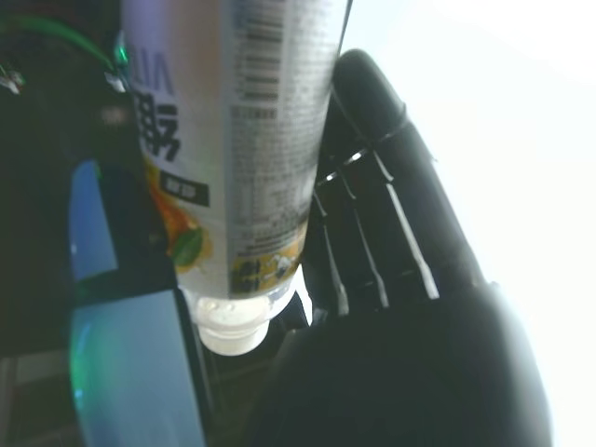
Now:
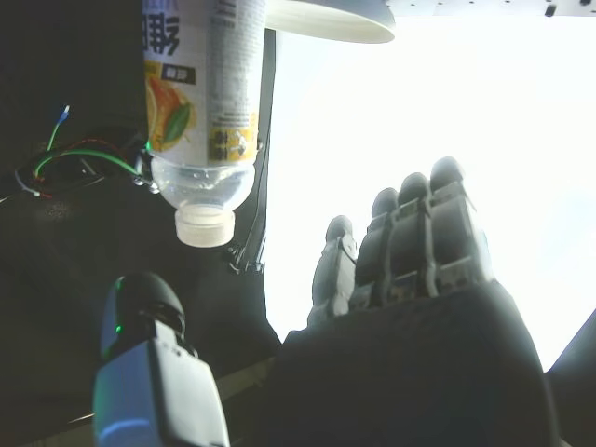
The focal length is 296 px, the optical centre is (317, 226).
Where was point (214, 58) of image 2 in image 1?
moved
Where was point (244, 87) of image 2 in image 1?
moved
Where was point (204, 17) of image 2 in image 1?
moved
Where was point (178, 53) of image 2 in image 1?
moved
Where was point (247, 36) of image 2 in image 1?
moved
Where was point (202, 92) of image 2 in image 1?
moved
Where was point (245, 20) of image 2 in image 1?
moved
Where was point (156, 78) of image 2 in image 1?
moved
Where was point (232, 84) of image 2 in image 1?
moved
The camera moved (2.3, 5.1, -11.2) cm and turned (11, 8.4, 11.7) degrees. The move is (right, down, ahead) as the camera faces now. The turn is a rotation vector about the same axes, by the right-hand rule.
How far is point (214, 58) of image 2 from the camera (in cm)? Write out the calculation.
Match in image 1: it moved, so can't triangulate
Estimated depth ≈ 13.4 cm
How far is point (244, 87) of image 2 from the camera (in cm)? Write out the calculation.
Match in image 1: it moved, so can't triangulate
Estimated depth ≈ 14.9 cm
